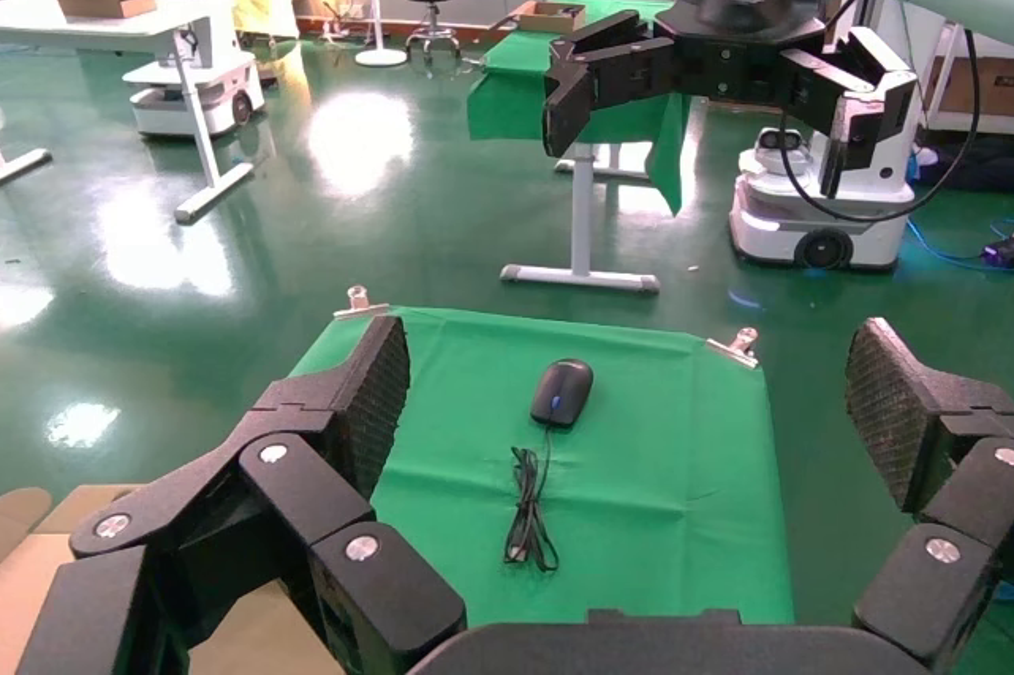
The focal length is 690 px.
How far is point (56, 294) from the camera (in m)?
2.309
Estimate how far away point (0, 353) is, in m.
2.051
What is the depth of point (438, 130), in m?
3.652
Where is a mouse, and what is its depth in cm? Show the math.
Pixel: (562, 392)
Edge pixels: (538, 384), (585, 401)
Span in the image = √((585 - 538)² + (401 - 384)²) = 50 px
Real span ≈ 5.9 cm
Distance = focal length · real span / span in the image = 690 · 5.9 / 50 = 81.4 cm
